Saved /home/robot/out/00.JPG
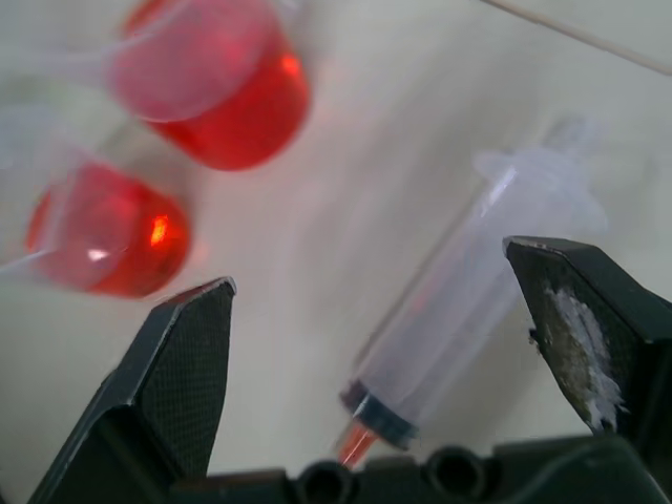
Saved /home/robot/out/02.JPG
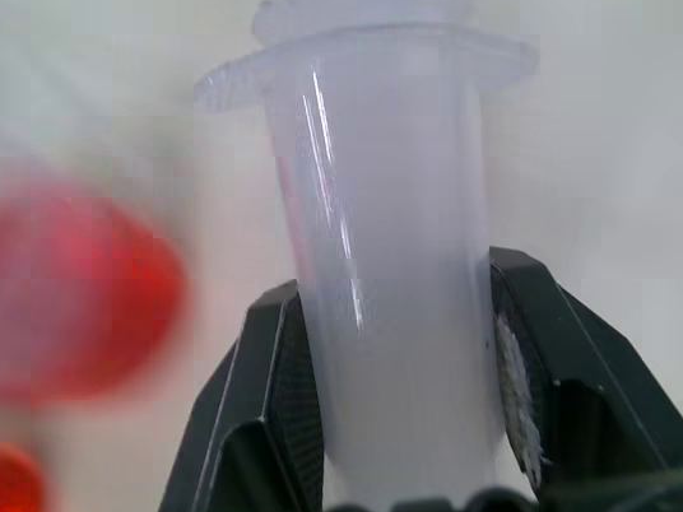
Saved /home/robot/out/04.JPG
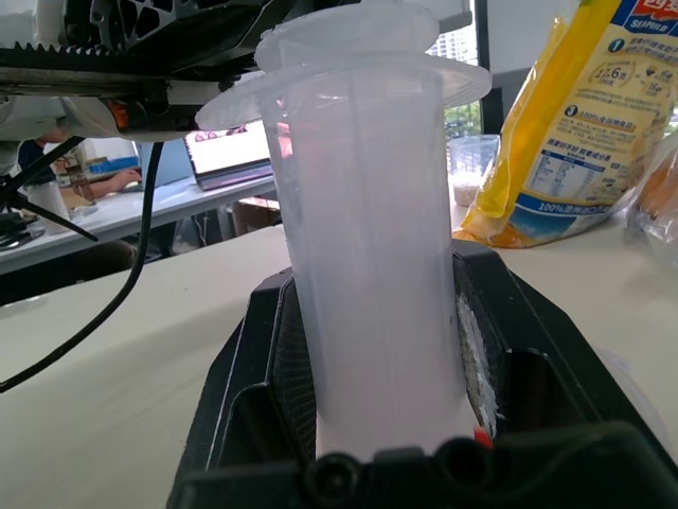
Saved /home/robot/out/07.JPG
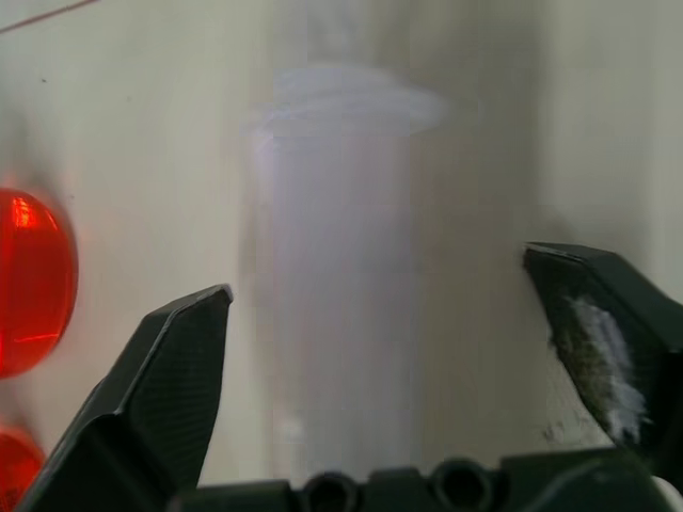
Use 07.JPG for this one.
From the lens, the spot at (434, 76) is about 107 mm away.
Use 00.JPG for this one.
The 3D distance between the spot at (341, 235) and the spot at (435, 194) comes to 45 mm.
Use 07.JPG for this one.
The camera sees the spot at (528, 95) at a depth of 102 mm.
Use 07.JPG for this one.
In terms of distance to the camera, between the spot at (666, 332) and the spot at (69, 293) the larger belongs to the spot at (69, 293).
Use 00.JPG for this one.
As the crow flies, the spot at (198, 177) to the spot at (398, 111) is 108 mm.
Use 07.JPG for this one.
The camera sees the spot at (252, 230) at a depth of 116 mm.
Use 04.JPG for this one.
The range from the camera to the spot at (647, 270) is 351 mm.
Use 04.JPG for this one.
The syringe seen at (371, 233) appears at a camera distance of 75 mm.
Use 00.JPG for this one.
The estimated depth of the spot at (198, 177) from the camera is 220 mm.
